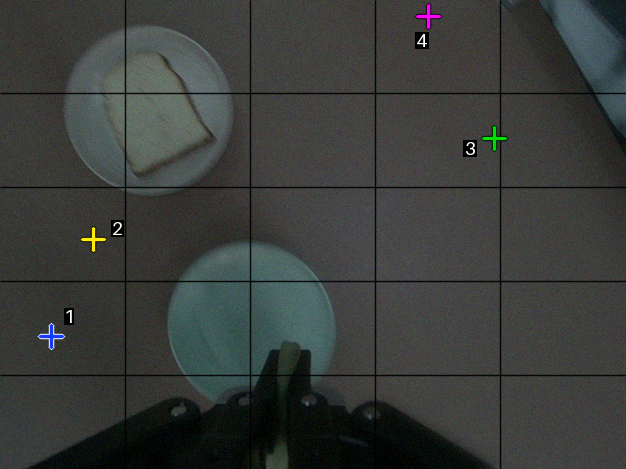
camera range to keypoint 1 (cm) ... 47.9
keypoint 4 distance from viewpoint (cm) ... 46.4
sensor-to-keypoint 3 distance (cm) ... 46.5
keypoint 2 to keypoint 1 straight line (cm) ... 13.6
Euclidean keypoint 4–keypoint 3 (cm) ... 17.2
